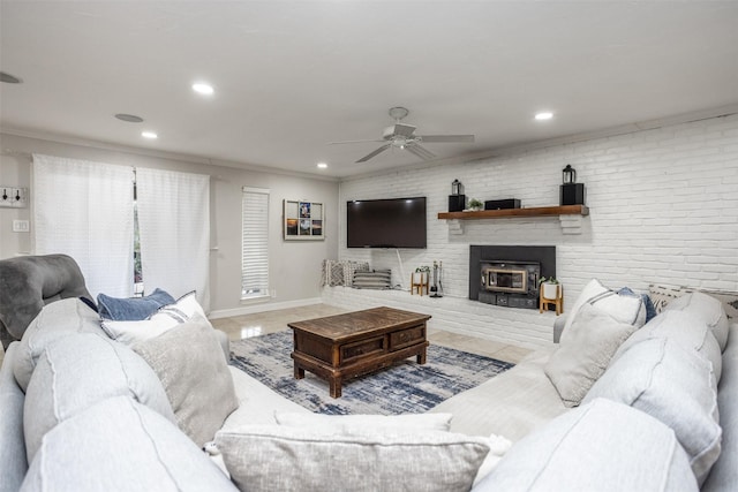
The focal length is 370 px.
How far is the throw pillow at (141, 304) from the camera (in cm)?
174.0
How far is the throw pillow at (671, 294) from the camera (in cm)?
324.9
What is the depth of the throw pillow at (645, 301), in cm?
201.0
